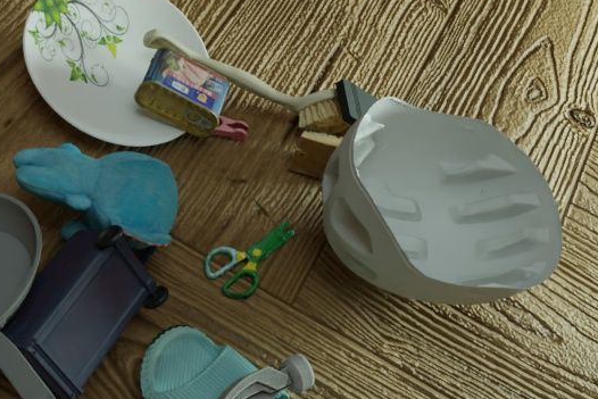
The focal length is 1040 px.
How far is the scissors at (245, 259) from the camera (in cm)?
117.7
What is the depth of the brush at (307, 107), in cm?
125.2
